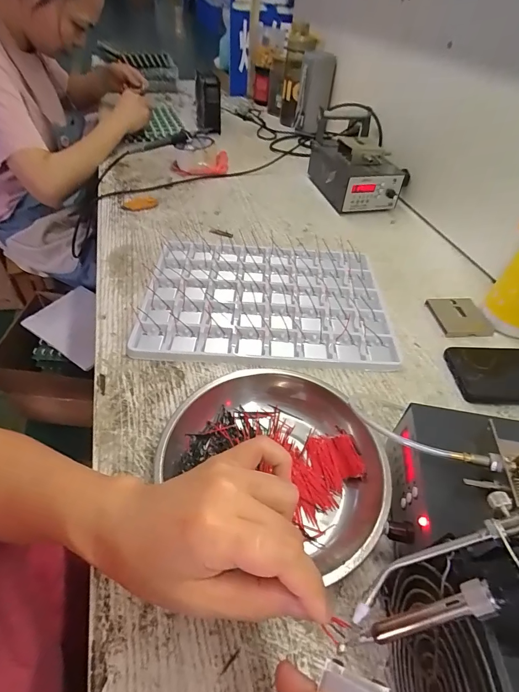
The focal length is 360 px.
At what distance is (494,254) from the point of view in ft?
2.271

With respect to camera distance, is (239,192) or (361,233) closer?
(361,233)

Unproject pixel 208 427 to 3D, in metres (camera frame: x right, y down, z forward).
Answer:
(-0.048, 0.078, 0.348)

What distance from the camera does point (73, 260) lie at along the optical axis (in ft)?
3.042

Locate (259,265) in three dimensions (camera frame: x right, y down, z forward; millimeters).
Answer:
(0, -117, 529)

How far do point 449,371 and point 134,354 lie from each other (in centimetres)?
35.9

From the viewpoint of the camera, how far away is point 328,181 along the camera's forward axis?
69.1 cm

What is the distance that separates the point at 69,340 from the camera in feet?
2.800

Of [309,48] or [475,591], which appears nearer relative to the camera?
[475,591]

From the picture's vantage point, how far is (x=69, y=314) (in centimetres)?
90.5

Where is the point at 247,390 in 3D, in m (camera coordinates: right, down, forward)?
(-0.012, 0.044, 0.357)

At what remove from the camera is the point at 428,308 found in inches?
19.62

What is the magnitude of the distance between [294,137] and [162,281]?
669 millimetres

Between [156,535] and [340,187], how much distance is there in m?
0.635

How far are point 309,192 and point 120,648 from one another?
2.449ft

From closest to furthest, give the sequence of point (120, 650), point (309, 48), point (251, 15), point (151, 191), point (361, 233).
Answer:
point (120, 650) < point (361, 233) < point (151, 191) < point (309, 48) < point (251, 15)

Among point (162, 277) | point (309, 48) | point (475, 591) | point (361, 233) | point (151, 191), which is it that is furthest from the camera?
point (309, 48)

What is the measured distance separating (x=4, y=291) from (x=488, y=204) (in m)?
1.452

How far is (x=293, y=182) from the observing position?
0.762 m

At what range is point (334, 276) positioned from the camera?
0.520 meters

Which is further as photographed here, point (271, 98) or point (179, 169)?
point (271, 98)

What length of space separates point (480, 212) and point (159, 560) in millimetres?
727

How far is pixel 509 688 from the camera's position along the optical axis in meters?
0.145
